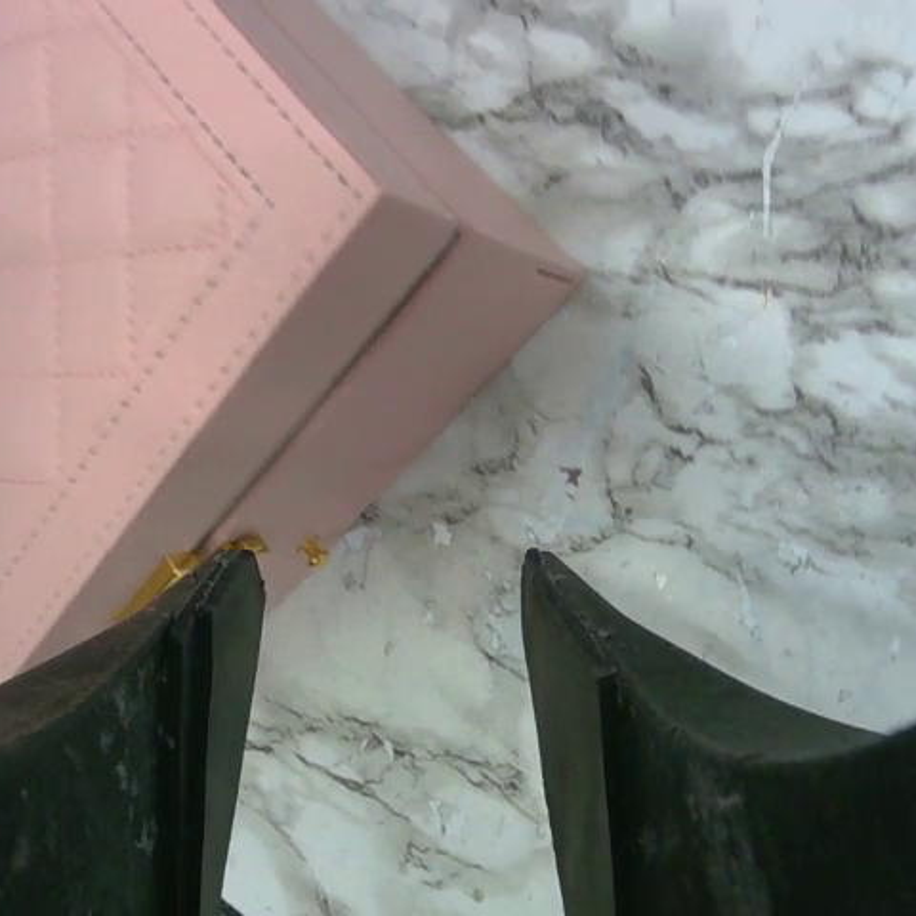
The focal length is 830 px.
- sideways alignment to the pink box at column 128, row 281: 5.2 centimeters left
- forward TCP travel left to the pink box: 5.1 centimeters
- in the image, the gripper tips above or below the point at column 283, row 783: above
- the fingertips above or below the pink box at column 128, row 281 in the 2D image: below
